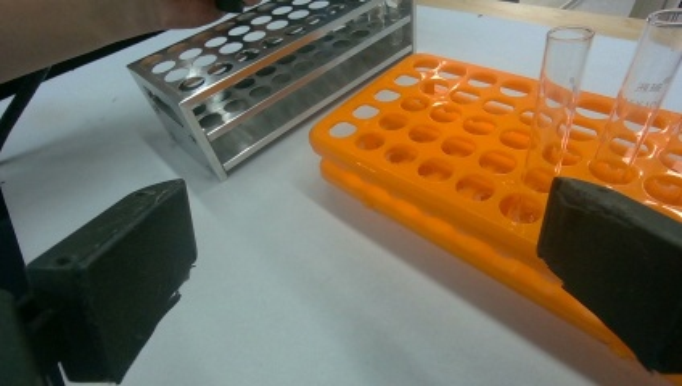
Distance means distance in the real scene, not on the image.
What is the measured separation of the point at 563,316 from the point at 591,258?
105 millimetres

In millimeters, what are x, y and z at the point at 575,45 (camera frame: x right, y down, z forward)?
(85, -53, 125)

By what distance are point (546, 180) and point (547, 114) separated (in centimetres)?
3.5

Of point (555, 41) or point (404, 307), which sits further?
point (404, 307)

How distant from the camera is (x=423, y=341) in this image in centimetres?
17.1

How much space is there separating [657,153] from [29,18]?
398 mm

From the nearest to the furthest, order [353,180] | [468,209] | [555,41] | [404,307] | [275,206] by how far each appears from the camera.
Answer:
[555,41] → [468,209] → [404,307] → [353,180] → [275,206]

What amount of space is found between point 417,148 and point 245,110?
0.138 meters

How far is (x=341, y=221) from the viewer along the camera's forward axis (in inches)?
9.08

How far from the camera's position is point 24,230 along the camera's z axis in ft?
0.886

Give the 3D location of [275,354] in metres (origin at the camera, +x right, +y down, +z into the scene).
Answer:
(-0.033, 0.082, 0.177)

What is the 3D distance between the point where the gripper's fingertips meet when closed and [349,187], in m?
0.108

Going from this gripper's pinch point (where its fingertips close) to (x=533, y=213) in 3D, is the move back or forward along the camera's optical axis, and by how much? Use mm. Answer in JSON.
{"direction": "forward", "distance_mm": 44}

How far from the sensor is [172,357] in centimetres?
18.3

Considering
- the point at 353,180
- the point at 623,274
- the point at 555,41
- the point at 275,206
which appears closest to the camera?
the point at 623,274

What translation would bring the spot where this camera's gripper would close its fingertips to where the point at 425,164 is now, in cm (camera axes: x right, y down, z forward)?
(3.7, -2.1, 7.5)

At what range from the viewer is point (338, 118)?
0.228 metres

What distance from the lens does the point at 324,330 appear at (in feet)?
0.597

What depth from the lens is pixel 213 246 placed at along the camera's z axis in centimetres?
23.2

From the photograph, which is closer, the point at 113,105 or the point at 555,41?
the point at 555,41

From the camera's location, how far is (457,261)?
0.198 meters

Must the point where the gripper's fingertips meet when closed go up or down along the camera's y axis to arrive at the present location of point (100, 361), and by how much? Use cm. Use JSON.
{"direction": "down", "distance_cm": 2.2}

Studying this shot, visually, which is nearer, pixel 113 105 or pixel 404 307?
pixel 404 307

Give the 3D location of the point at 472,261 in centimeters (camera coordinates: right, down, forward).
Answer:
(6.8, 3.5, 17.9)

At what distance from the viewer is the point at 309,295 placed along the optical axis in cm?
19.7

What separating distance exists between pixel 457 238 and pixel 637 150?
90 mm

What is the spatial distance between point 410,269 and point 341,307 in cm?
4.5
